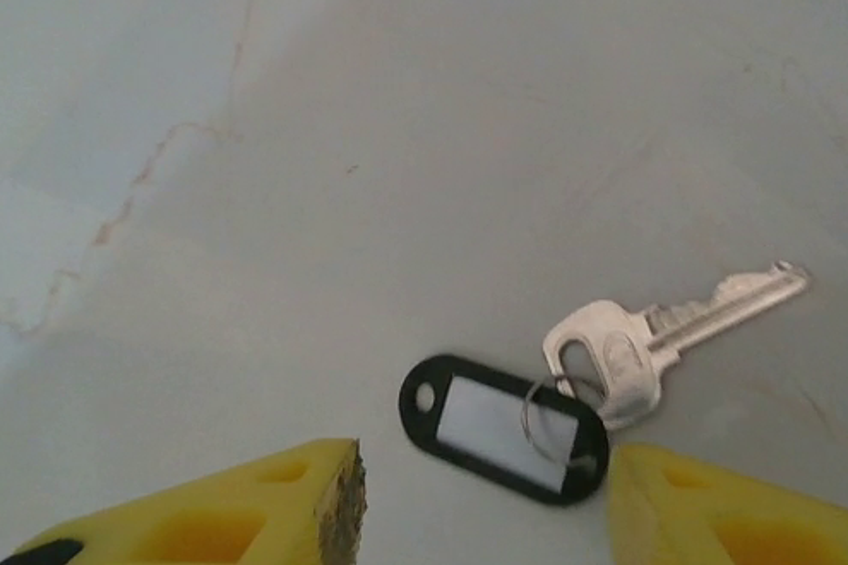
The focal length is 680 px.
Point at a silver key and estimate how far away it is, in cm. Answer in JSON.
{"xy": [634, 348], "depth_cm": 13.7}
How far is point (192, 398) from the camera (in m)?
0.181
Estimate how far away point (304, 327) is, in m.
0.172
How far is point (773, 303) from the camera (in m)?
0.129
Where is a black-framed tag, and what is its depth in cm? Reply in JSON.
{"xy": [463, 404], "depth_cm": 14.8}
